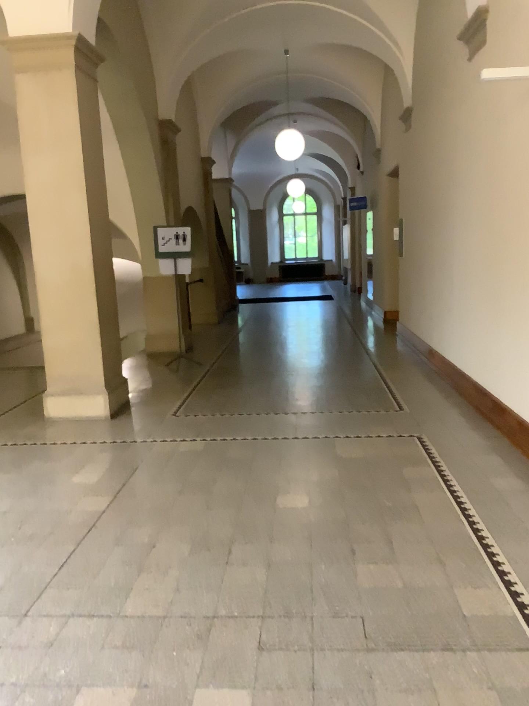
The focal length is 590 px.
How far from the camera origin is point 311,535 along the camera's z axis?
9.93 ft

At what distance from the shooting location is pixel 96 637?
7.51 feet

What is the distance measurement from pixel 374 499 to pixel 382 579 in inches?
32.7

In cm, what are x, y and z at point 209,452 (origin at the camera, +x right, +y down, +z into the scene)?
(-40, 79, 436)

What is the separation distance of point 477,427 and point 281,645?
2.86m

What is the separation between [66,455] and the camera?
440cm

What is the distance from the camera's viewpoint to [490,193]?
4660mm

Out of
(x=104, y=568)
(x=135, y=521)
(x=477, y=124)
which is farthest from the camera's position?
(x=477, y=124)

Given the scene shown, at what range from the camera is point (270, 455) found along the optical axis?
167 inches

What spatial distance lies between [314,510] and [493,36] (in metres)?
3.68

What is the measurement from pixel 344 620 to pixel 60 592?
4.07 ft

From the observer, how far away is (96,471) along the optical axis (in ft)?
13.2

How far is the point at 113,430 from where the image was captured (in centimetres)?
500

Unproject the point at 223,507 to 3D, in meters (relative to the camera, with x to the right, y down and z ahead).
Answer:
(-0.23, 0.93, 3.40)

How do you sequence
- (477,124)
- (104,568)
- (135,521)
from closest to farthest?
(104,568)
(135,521)
(477,124)

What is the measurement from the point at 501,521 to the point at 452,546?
36 centimetres

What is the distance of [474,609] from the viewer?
2.37m

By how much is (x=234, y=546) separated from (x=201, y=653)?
79 centimetres

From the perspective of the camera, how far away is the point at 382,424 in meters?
4.72

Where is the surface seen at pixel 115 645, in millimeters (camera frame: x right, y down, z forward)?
(-559, 1136, 2236)

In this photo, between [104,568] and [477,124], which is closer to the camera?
[104,568]
